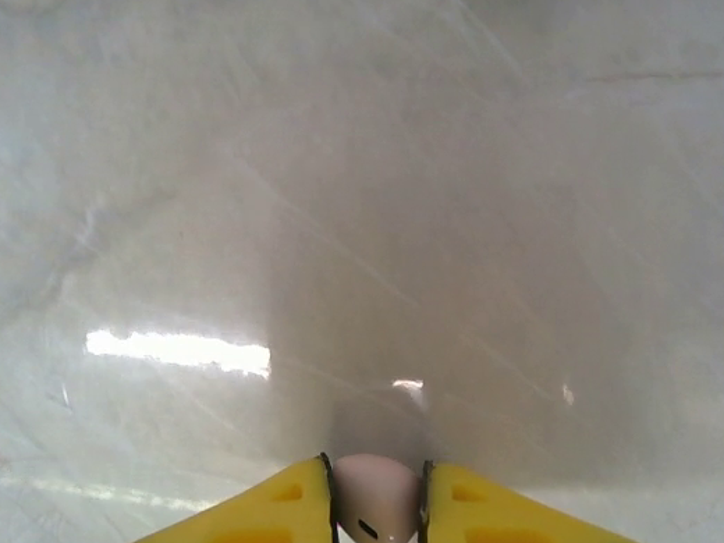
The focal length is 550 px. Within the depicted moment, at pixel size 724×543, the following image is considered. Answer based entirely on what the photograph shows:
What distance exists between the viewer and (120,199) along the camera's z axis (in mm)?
82

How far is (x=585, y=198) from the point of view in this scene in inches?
2.96

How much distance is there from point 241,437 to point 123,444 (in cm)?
2.3

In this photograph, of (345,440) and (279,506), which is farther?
(345,440)

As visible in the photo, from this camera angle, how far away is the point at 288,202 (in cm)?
8.0

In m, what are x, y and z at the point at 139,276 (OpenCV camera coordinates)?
(-0.035, 0.001, 0.087)

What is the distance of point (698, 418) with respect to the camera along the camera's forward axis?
3.40 inches

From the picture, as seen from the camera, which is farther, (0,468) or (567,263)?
(0,468)

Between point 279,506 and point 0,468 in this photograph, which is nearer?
point 279,506

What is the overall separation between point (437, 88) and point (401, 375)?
44 mm

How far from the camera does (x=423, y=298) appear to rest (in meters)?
0.083

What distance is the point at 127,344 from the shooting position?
0.092m

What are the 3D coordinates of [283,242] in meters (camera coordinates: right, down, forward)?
(-0.012, -0.004, 0.082)

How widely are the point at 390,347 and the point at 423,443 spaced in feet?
0.065

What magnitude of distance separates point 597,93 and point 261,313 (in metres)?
0.057

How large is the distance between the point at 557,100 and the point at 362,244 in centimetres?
3.3

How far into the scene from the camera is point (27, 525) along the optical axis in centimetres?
11.2

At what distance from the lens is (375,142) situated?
0.075 m

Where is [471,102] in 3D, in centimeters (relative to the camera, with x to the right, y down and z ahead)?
(1.4, -2.2, 7.2)

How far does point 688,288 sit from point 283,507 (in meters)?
0.066

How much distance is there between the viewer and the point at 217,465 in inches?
3.94
